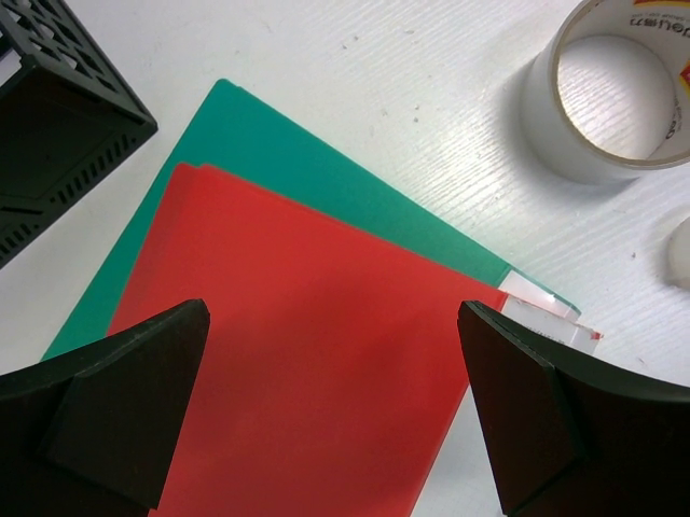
Q1. Tell me, which is farther from the gripper's fingertips: the red folder seen at (x=329, y=390) or the tape roll seen at (x=654, y=24)?
A1. The tape roll.

Q2. In the picture, would the green folder seen at (x=235, y=134) be moved right or left to get to the tape roll seen at (x=654, y=24)?
A2. Right.

Q3. On screen, must the red folder seen at (x=329, y=390) move down or up to reach the green folder seen at (x=235, y=134)?
A3. Up.

